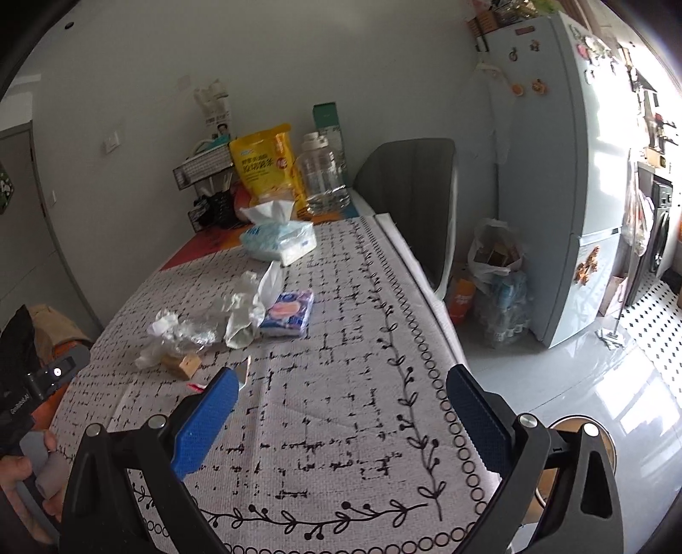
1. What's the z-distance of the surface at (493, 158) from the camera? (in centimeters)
Maybe 97.1 cm.
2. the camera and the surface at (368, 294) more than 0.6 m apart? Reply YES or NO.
NO.
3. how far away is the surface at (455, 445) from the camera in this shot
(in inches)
Maybe 6.3 in.
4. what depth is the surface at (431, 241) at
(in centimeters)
About 82.0 cm from the camera.
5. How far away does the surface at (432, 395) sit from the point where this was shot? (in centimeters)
Its depth is about 20.5 cm.
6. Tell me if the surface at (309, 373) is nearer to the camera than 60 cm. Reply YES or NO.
YES.
